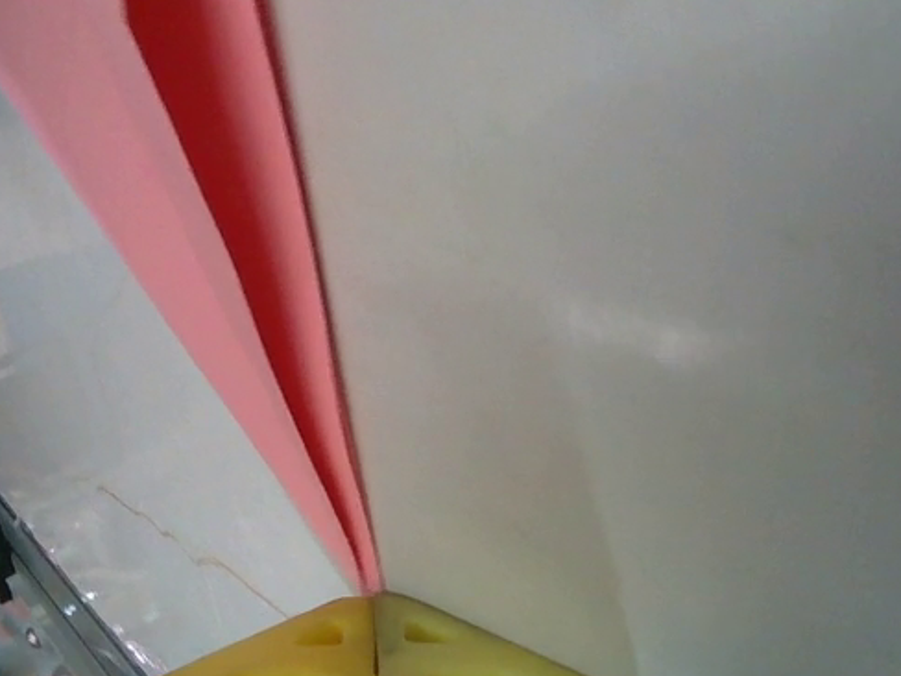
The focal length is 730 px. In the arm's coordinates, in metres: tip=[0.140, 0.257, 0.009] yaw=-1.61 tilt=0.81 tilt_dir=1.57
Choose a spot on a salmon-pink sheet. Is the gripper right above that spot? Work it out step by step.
Salmon-pink sheet: at (156, 108)
Spot straight below the gripper: (385, 628)
Gap right in the image ≈ -0.040 m
Gap up in the image ≈ 0.060 m
Image right, in the arm's axes = (cos(yaw), sin(yaw)) = (cos(-1.61), sin(-1.61)) = (-0.039, -0.999)
Image up, in the arm's axes = (-sin(yaw), cos(yaw)) = (0.999, -0.039)
Move = gap right × image right + gap up × image up = -0.040 × (-0.039, -0.999) + 0.060 × (0.999, -0.039) = (0.061, 0.038) m
Target = tip + move = (0.140, 0.257) + (0.061, 0.038) = (0.201, 0.295) m
Length of the move = √(0.061² + 0.038²) = 0.072 m
Lined up (within 0.02 m)? 0.072 ≥ 0.02, so no
